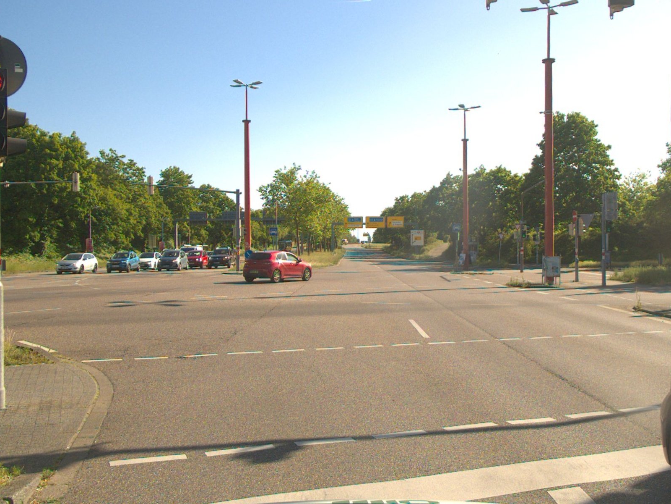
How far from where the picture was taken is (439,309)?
17.9 metres

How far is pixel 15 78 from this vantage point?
6.85 m

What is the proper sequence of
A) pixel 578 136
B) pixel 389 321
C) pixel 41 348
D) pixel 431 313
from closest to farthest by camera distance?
pixel 41 348
pixel 389 321
pixel 431 313
pixel 578 136

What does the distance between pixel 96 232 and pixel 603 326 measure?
6831 centimetres

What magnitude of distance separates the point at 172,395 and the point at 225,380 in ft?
3.43

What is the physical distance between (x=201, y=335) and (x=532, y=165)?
60.6 m

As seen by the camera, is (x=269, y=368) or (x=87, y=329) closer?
(x=269, y=368)

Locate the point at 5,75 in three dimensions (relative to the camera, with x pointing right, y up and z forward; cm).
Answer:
(-314, 160, 651)

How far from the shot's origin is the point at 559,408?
668cm

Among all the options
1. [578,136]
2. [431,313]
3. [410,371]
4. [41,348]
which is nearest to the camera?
[410,371]

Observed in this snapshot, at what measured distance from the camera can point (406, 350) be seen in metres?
10.8

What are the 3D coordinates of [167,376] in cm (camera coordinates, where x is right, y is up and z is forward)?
(-211, -149, 857)

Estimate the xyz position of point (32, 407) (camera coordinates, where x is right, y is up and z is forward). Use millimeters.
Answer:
(-3020, -1475, 6838)

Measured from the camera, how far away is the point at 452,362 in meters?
9.56

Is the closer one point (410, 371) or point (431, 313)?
point (410, 371)

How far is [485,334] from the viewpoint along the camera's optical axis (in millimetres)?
12791

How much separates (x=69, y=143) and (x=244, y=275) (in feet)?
137

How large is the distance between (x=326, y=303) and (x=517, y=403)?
42.2 ft

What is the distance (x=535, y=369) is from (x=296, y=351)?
358cm

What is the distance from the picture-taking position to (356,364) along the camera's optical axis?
9471 mm

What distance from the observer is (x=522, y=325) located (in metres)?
14.2

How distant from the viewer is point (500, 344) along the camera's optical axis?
1136 cm

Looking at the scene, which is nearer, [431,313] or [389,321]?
[389,321]
